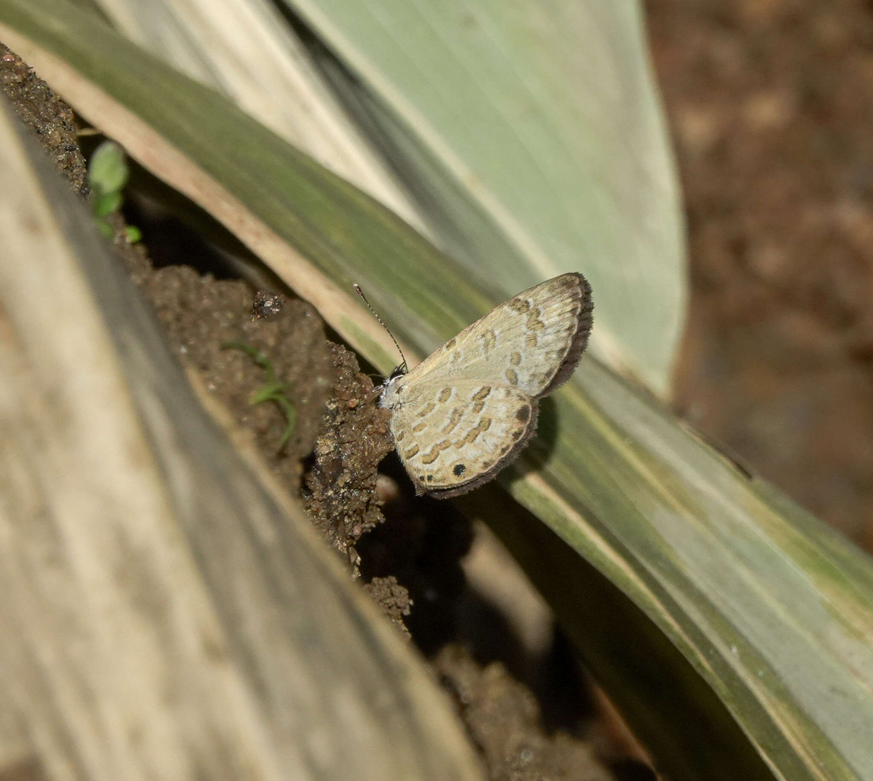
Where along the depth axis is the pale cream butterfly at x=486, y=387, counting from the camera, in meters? Around 0.104 m.
